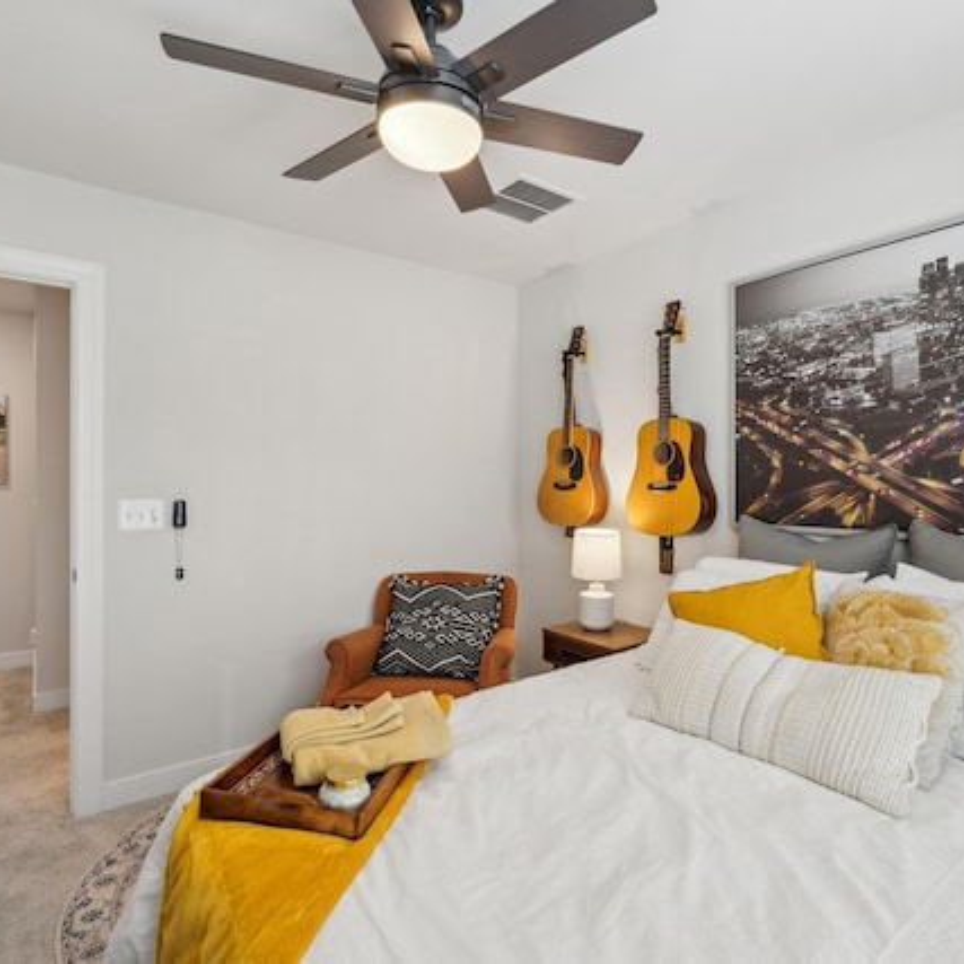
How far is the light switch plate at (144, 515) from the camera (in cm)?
265.2
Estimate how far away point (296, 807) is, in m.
1.209
